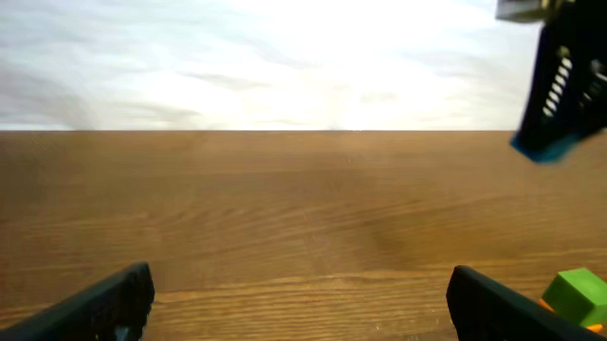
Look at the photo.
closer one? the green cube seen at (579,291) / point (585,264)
Looks like the green cube seen at (579,291).
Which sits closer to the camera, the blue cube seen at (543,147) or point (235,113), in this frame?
The blue cube seen at (543,147), it seems.
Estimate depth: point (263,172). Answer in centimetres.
Approximately 50.0 cm.
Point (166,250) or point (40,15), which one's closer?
That would be point (166,250).
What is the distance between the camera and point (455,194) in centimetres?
Roughly 48.6 cm from the viewpoint.
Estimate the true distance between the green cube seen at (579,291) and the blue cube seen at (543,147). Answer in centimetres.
I'd say 10.5 cm.
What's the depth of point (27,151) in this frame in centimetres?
Point (27,151) sits about 50.2 cm away.
